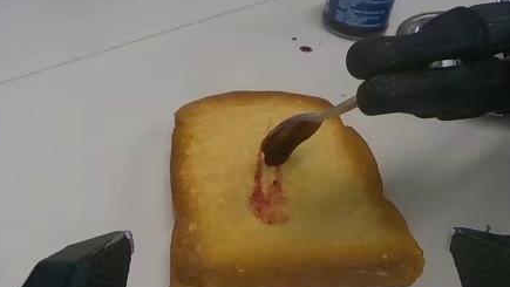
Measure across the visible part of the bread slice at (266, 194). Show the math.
Real size ≈ 10.6 cm
Edge pixels: (172, 204), (381, 182)
Size in the image = sqrt((381 - 172)^2 + (204 - 182)^2) = 210 px
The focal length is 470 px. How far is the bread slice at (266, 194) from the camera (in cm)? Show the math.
Distance from the camera = focal length * real size / size in the image = 470 * 10.6 / 210 = 23.7 cm
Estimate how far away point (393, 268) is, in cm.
21.1
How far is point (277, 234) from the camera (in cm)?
21.2
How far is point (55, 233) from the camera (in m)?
0.213
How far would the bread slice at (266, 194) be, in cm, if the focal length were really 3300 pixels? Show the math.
Distance from the camera = focal length * real size / size in the image = 3300 * 10.6 / 210 = 166.6 cm
